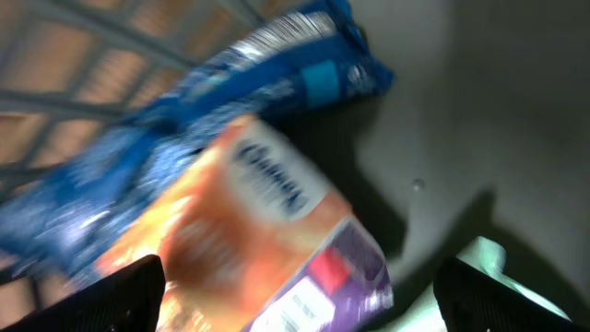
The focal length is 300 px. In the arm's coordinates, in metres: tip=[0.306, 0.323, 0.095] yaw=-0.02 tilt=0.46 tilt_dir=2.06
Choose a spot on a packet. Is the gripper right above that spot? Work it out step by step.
Packet: at (273, 261)
Where the gripper would land: (300, 262)
Error right in the picture ~ -0.008 m
Error up in the picture ~ 0.001 m
Picture right, in the arm's axes = (cos(yaw), sin(yaw)) = (cos(-0.02), sin(-0.02)) = (1.000, -0.020)
Picture up, in the arm's axes = (-sin(yaw), cos(yaw)) = (0.020, 1.000)
Move = error right * picture right + error up * picture up = -0.008 * (1.000, -0.020) + 0.001 * (0.020, 1.000) = (-0.008, 0.001) m
New position = tip + move = (0.306, 0.323) + (-0.008, 0.001) = (0.298, 0.324) m
Distance to move = sqrt((-0.008)**2 + 0.001**2) = 0.008 m
Lined up (within 0.02 m)? 0.008 < 0.02, so yes
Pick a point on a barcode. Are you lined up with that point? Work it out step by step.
Barcode: at (296, 29)
Where the gripper would land: (300, 262)
Error right in the picture ~ -0.009 m
Error up in the picture ~ 0.091 m
Picture right, in the arm's axes = (cos(yaw), sin(yaw)) = (cos(-0.02), sin(-0.02)) = (1.000, -0.020)
Picture up, in the arm's axes = (-sin(yaw), cos(yaw)) = (0.020, 1.000)
Move = error right * picture right + error up * picture up = -0.009 * (1.000, -0.020) + 0.091 * (0.020, 1.000) = (-0.007, 0.091) m
New position = tip + move = (0.306, 0.323) + (-0.007, 0.091) = (0.299, 0.414) m
Distance to move = sqrt((-0.007)**2 + 0.091**2) = 0.091 m
Lined up (within 0.02 m)? 0.091 >= 0.02, so no
